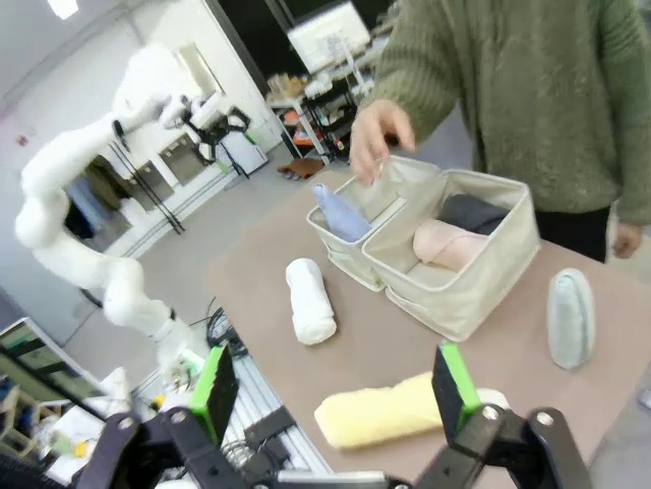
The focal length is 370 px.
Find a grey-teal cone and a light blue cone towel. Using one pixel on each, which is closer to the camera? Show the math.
Grey-teal cone: at (570, 315), depth ≈ 40.1 cm
Light blue cone towel: at (341, 215), depth ≈ 83.2 cm
Depths: 40.1 < 83.2
Answer: grey-teal cone
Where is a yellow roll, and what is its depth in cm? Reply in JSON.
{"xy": [392, 412], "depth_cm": 50.0}
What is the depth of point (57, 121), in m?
3.124
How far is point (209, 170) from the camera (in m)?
4.300
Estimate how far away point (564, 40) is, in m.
0.442
